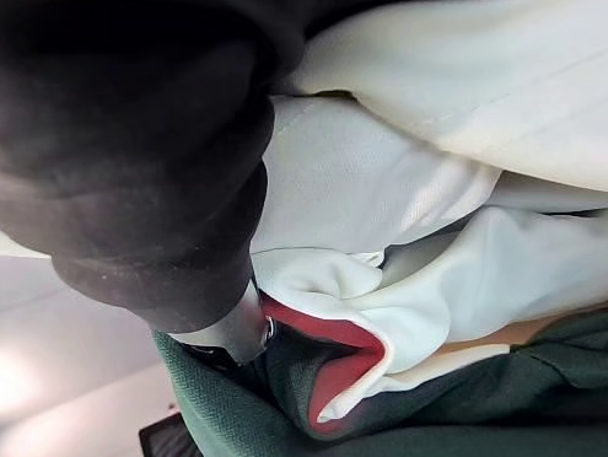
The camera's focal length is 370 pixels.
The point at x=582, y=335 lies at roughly 12.0 cm from the camera.
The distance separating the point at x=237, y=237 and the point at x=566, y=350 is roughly 11.0 cm.
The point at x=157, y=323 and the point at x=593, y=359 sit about 12.3 cm from each other.
